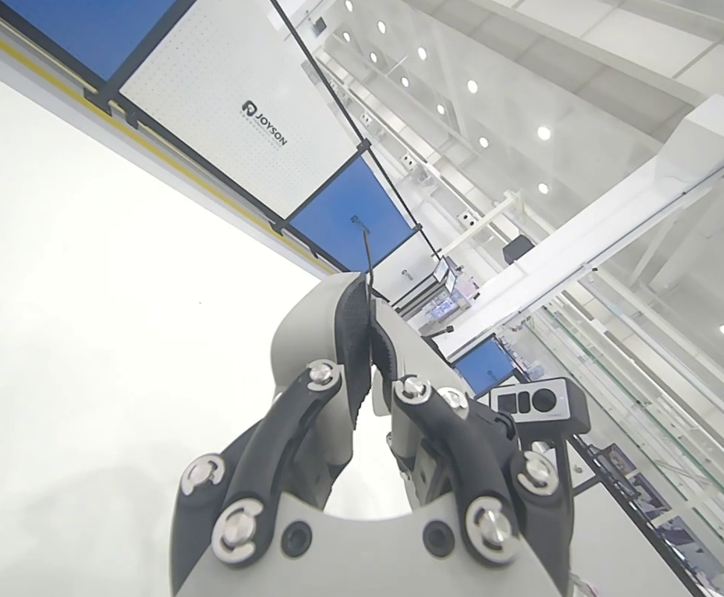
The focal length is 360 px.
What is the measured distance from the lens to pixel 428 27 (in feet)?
15.489

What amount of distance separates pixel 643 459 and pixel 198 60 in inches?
275.29

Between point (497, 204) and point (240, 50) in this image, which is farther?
point (497, 204)

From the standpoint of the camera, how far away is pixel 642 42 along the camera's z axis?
286.9 cm

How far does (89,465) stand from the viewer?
173 millimetres

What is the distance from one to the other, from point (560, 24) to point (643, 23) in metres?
0.698

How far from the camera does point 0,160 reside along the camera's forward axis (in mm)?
248

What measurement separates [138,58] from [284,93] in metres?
0.764

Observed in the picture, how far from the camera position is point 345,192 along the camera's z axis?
2981 mm

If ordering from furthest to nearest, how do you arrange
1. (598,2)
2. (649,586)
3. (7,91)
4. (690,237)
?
1. (690,237)
2. (598,2)
3. (649,586)
4. (7,91)

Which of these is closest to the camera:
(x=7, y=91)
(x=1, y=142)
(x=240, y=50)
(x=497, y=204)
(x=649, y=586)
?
(x=1, y=142)

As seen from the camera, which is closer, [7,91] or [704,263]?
[7,91]

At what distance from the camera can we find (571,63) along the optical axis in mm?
3660

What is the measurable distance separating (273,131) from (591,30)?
3.177m

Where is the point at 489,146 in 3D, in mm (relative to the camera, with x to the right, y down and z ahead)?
(2029, -2419, 5388)

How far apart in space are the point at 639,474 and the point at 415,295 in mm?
4117

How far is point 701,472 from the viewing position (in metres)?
4.466

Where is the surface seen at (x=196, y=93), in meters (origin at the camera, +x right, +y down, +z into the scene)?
(-0.914, -1.132, 1.862)

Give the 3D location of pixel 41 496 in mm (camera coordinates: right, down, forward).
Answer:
(-144, 89, 148)

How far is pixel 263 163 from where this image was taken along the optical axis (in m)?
2.394

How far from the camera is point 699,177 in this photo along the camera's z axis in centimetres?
241.2

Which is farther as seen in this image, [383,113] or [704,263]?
[383,113]

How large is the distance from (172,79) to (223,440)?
2.155 meters
